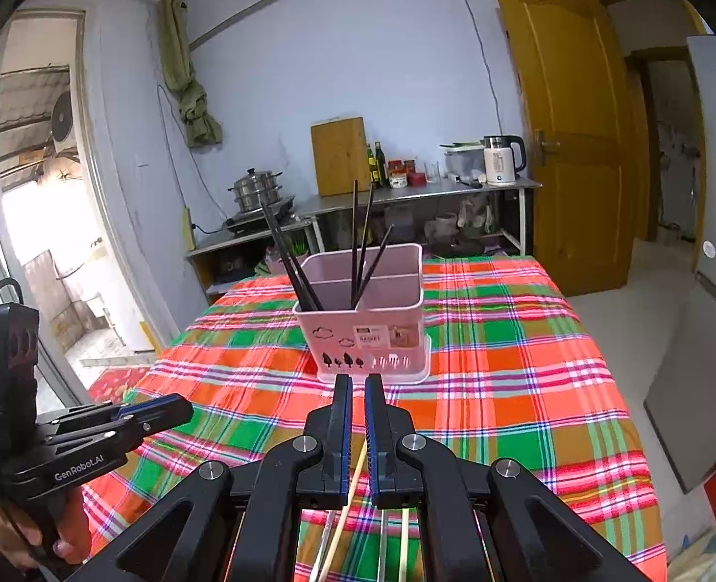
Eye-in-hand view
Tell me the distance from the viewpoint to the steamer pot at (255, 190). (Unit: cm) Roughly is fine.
~145 centimeters
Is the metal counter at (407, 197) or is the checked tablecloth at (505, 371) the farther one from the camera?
the metal counter
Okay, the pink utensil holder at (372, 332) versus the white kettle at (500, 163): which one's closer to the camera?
the pink utensil holder
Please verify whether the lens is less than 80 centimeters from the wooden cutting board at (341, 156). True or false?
false
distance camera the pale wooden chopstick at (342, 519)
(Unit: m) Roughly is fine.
~0.21 meters
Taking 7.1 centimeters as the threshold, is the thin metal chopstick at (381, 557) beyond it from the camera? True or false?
true
